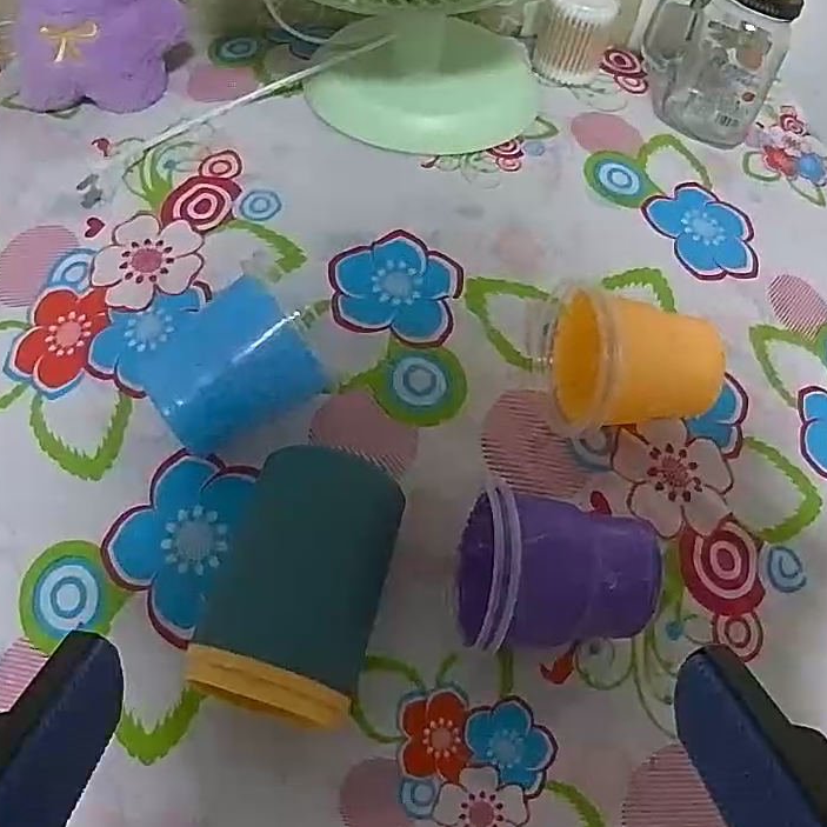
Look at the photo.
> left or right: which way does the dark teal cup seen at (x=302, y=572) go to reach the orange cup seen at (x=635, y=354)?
right
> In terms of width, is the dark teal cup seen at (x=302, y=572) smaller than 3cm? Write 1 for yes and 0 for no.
0
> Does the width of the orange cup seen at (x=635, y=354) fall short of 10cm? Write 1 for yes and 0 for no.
1
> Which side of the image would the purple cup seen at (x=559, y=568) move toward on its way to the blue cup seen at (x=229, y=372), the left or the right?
left
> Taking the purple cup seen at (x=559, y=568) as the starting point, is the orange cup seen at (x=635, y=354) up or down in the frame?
up
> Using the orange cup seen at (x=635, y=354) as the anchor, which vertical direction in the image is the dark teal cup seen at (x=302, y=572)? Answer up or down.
down
